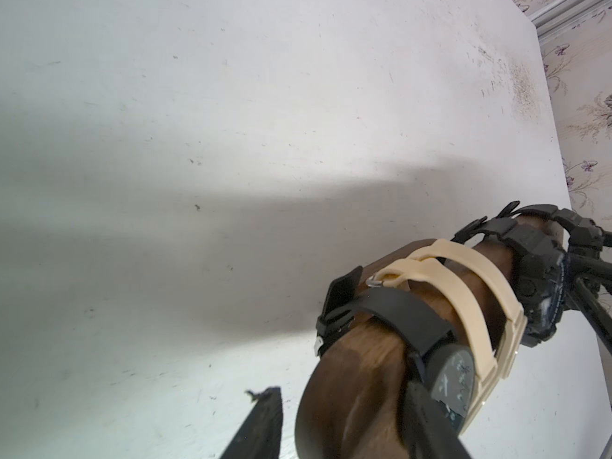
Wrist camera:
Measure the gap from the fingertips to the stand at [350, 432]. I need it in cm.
about 0.8 cm
